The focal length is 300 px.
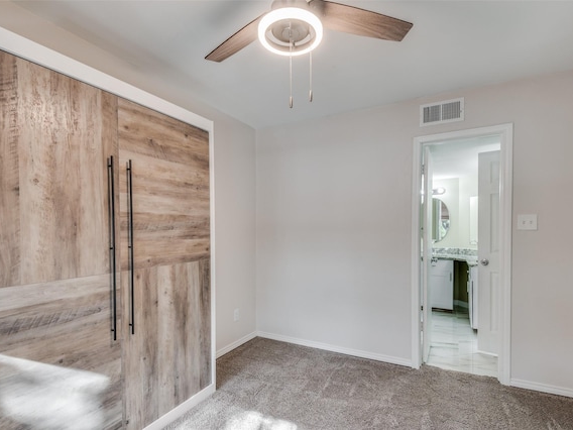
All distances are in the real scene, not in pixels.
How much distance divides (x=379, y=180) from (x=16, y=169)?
2633 mm

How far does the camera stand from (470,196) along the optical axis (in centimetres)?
500

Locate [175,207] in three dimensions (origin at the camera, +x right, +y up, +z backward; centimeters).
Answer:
(-75, 5, -206)

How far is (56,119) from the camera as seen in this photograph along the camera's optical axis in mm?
1484

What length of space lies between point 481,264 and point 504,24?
2206mm

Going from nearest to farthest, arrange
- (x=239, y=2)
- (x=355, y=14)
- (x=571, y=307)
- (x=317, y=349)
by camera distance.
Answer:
(x=355, y=14)
(x=239, y=2)
(x=571, y=307)
(x=317, y=349)

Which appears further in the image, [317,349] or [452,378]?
[317,349]

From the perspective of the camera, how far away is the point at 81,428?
1.56m

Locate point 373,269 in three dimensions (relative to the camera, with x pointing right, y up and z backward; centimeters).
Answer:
(87, -53, -297)

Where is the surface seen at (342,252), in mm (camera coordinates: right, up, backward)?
(589, -396, -3146)

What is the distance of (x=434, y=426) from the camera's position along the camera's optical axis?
195 centimetres

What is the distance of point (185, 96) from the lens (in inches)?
109

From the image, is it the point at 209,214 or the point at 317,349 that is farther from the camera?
the point at 317,349

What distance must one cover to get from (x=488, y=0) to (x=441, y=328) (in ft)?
12.0

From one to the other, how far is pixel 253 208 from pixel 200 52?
6.10 ft

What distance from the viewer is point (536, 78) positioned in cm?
232

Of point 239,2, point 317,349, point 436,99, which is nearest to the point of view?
point 239,2

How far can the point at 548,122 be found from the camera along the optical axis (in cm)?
228

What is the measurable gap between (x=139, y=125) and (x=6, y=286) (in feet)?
3.40

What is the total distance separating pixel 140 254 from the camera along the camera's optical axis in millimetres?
1856

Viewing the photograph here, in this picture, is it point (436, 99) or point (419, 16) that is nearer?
point (419, 16)

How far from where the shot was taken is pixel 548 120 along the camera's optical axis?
2284mm

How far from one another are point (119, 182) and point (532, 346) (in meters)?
3.18
